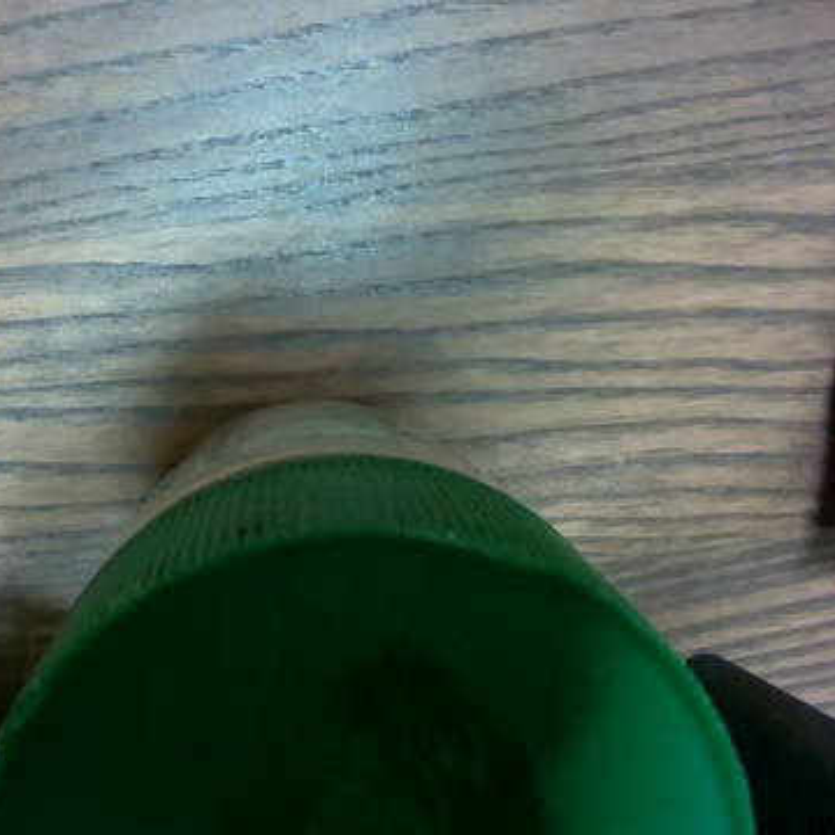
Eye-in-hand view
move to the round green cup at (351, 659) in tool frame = right by 0.1 in, then up by 1.2 in, then back by 1.1 in
